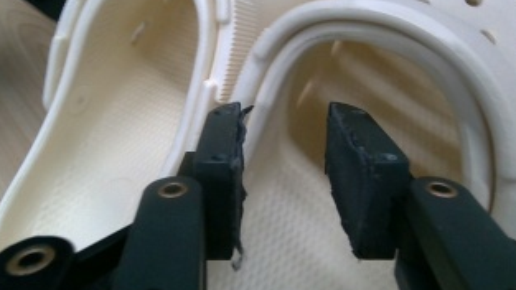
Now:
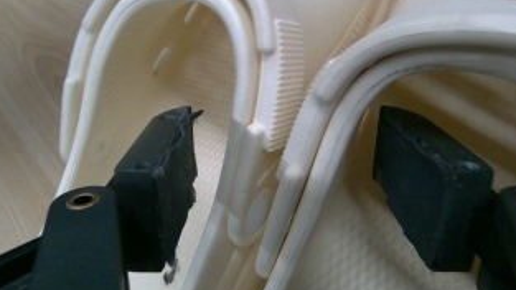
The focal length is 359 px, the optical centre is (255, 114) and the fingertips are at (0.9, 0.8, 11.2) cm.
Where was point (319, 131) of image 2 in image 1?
[255, 84]
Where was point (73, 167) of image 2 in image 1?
[54, 114]
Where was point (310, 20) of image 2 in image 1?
[265, 4]
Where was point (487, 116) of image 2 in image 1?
[407, 98]
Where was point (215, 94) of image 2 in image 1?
[185, 66]
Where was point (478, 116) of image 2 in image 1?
[400, 98]
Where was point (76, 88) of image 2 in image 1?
[63, 44]
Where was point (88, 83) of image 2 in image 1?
[74, 41]
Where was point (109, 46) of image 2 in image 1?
[95, 10]
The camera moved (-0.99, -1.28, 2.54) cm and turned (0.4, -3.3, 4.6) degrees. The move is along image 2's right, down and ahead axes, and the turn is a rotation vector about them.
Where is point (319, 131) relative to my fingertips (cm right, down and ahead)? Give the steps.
Match in image 1: (255, 84)
Lens distortion: small
With the camera's turn undone = (255, 84) rotated by (-0.4, 3.3, -4.6) degrees = (273, 86)
Shift in x = 273 − 319 = -46 px
Pixels from centre = 273 − 255 = 18 px
Depth = (focal length × move right − pixels from centre × move ahead) / shift = (359 × (-0.99) − 18 × 2.54) / (-46) = (-355.41 − 45.72) / (-46) = -401.13 / (-46) = 8.7 cm
Right of the camera = (x − centre x) × depth / focal length = (319 − 255) × 8.7 / 359 = 1.6 cm
Down from the camera = (y − centre y) × depth / focal length = (131 − 114) × 8.7 / 359 = 0.4 cm
From the fingertips = (right, down, depth) − fingertips = (1.6, 0.4, 8.7) − (0.9, 0.8, 11.2) = (0.7, -0.4, -2.5) cm
Is that point where the fingertips would close? maybe
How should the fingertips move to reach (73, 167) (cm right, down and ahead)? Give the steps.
Match in image 1: (54, 114)
Lens distortion: small
With the camera's turn undone = (54, 114) rotated by (-0.4, 3.3, -4.6) degrees = (81, 131)
Shift in y = 131 − 167 = -36 px
Pixels from centre = 131 − 114 = 17 px
Depth = (focal length × move down − pixels from centre × move ahead) / shift = (359 × (-1.28) − 17 × 2.54) / (-36) = (-459.52 − 43.18) / (-36) = -502.7 / (-36) = 14.0 cm
Right of the camera = (x − centre x) × depth / focal length = (73 − 255) × 14.0 / 359 = -7.1 cm
Down from the camera = (y − centre y) × depth / focal length = (167 − 114) × 14.0 / 359 = 2.1 cm
From the fingertips = (right, down, depth) − fingertips = (-7.1, 2.1, 14.0) − (0.9, 0.8, 11.2) = (-8.0, 1.3, 2.8) cm
Is that point where the fingertips would close? no
